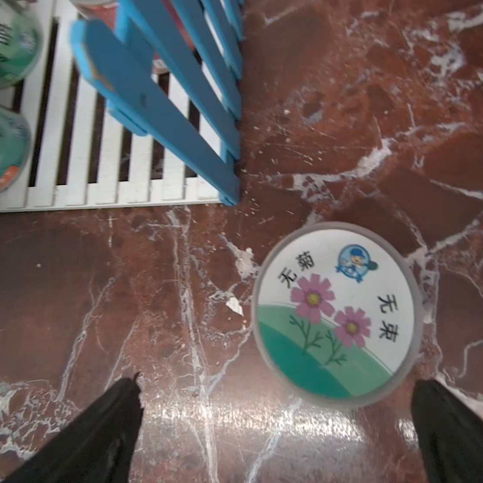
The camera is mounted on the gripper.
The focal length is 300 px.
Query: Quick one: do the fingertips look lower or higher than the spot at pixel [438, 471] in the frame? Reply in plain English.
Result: The fingertips are higher in the frame.
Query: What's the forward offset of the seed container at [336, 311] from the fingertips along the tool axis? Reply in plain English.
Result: In the pointing direction, the distance still to close between the jaws and the seed container at [336, 311] is 2.0 in.
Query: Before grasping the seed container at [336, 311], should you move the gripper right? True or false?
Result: True.
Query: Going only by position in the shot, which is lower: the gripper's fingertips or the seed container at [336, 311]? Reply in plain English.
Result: The gripper's fingertips are lower in the shot.
